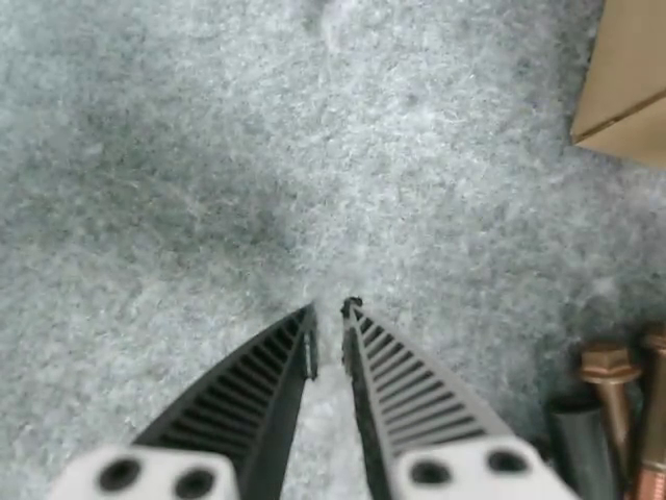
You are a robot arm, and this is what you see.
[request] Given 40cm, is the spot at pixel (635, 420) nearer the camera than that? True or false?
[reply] True
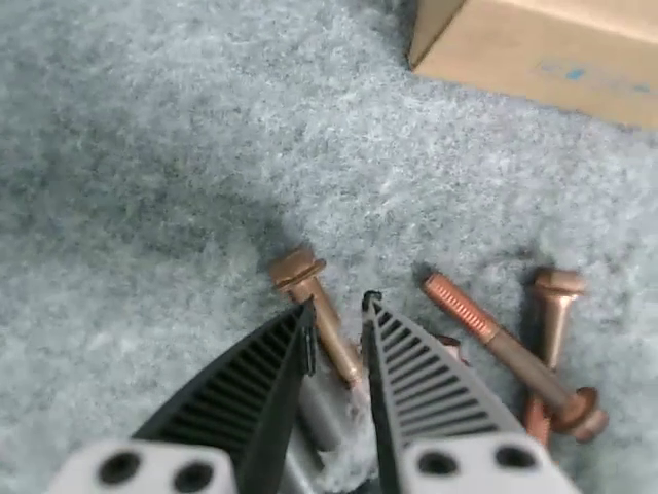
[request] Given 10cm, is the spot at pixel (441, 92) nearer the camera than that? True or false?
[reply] False
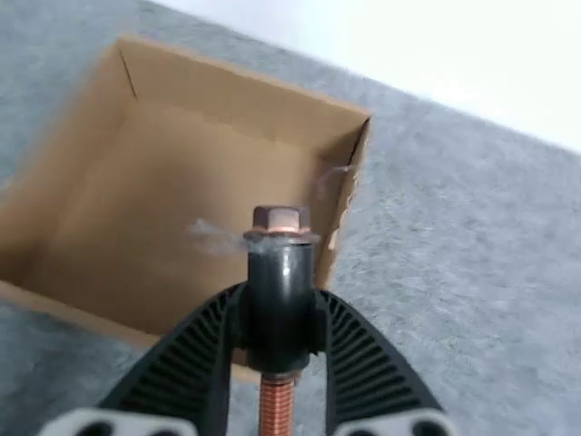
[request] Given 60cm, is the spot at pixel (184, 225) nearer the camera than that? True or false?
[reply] True
